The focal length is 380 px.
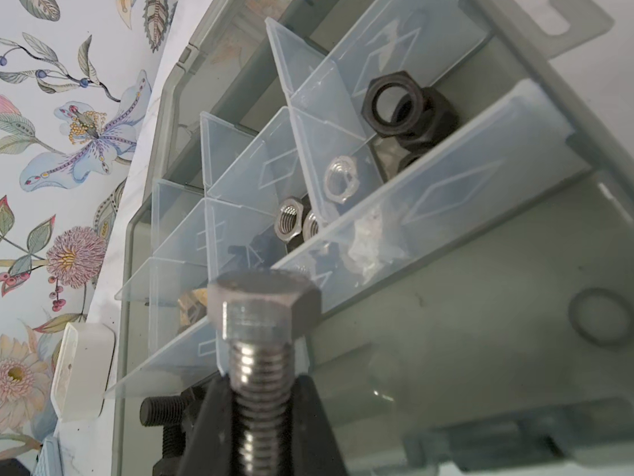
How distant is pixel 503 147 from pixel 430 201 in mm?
26

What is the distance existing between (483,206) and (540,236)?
0.02 meters

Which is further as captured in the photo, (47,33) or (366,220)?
(47,33)

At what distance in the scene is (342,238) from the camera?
0.14 m

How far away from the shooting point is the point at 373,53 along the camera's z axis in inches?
5.99

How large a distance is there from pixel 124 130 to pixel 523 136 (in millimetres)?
595

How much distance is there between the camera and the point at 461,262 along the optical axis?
6.39 inches

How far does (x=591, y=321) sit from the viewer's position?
13.3cm

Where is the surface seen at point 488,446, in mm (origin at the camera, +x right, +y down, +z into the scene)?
(38, 43, 103)

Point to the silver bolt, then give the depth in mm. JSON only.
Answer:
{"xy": [260, 389], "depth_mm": 85}

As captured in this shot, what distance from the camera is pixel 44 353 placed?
0.57m

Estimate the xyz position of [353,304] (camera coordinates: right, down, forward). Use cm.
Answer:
(1.5, 2.8, 19.5)

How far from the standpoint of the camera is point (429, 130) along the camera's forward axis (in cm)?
16.4

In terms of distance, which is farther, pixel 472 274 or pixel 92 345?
pixel 92 345

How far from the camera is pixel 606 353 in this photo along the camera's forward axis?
5.10 inches

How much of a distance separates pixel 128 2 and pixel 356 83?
54.3cm

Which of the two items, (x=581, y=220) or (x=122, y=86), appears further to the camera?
(x=122, y=86)

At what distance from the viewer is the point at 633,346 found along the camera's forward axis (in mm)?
126
